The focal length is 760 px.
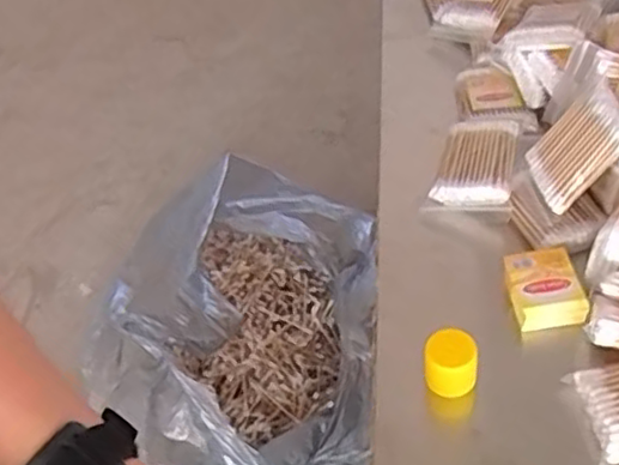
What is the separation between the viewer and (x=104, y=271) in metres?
1.172

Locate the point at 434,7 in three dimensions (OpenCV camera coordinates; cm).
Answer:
(11.7, -21.1, 70.7)

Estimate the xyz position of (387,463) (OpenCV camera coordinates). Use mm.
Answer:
(43, 126, 413)

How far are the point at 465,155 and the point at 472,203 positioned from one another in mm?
46

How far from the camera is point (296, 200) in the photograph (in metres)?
1.063

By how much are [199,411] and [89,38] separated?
1.247 m

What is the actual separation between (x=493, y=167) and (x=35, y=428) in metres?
0.345

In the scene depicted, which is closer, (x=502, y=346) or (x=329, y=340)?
(x=502, y=346)

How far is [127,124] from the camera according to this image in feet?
4.902

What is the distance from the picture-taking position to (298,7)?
1.739m

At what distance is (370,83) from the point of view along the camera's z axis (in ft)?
4.573

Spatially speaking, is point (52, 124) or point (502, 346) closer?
point (502, 346)

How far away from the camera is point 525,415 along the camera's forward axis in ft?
1.431

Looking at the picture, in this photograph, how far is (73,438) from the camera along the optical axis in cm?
33.3

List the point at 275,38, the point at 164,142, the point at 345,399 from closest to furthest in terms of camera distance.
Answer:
the point at 345,399 → the point at 164,142 → the point at 275,38

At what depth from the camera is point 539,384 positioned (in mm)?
450

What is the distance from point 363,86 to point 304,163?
186mm

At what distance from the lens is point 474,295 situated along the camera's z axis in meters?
0.491

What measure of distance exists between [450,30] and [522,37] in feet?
0.389

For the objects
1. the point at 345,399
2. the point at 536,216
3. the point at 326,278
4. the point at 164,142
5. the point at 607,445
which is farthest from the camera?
the point at 164,142

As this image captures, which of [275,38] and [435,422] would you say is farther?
[275,38]

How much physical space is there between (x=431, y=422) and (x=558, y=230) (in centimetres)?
15.6

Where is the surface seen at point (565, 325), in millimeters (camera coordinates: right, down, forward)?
(157, 57, 459)
